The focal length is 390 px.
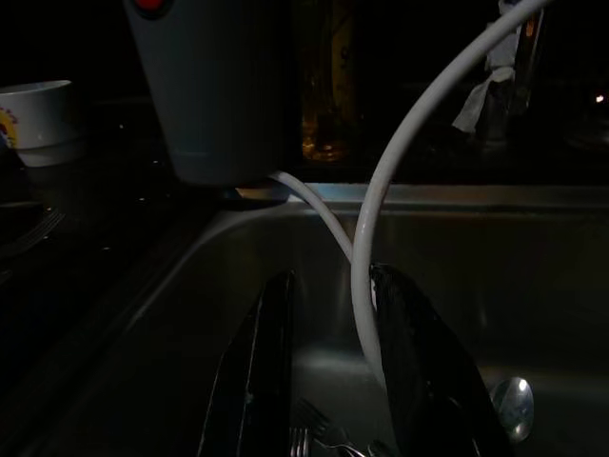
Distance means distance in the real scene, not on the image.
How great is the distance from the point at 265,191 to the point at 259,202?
0.038 feet

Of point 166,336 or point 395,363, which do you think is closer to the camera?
point 395,363

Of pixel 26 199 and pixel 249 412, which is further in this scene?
pixel 26 199

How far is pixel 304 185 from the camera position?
13.69 inches

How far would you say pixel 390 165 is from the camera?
211mm

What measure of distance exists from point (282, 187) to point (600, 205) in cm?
26.3

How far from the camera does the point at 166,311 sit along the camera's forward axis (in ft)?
0.895

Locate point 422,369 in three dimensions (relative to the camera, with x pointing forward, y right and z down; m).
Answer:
(0.070, 0.022, 0.027)

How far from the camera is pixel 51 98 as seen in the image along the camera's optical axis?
406 millimetres

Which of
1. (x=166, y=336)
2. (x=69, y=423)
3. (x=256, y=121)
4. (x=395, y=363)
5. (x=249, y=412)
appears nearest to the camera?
(x=249, y=412)

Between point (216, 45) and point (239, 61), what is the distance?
20 millimetres

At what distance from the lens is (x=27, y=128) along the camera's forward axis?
0.405 meters

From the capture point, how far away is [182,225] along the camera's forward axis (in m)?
0.317

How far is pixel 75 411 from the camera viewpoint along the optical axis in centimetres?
19.8

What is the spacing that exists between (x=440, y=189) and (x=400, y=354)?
27.5cm

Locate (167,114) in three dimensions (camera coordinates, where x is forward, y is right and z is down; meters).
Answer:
(0.329, -0.115, -0.090)

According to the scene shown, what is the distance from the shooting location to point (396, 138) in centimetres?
21.6

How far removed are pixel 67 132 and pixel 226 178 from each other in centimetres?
22.1

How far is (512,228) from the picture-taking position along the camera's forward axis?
1.042 feet

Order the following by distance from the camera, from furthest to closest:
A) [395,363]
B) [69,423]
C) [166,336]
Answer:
[166,336] > [69,423] > [395,363]

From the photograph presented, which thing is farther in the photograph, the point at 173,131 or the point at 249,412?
the point at 173,131

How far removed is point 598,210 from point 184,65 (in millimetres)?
345

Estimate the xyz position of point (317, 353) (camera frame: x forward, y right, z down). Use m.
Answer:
(0.383, 0.014, 0.133)
